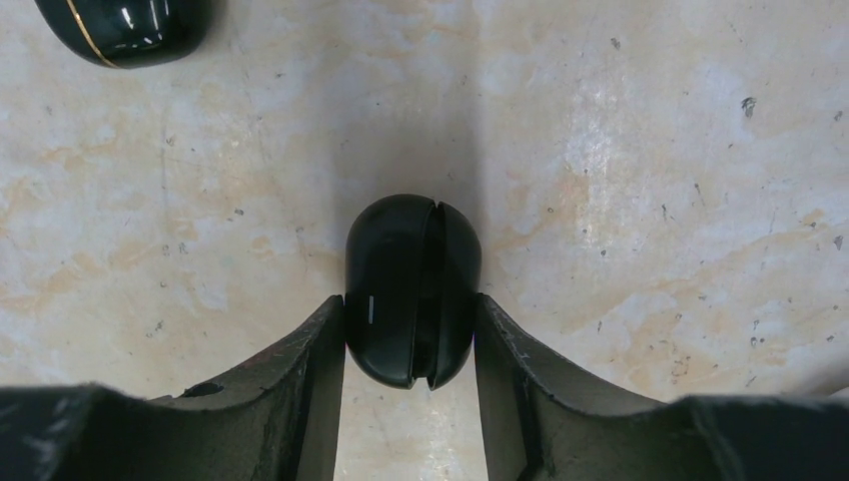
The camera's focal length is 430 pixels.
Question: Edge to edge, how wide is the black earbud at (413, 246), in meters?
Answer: 0.041

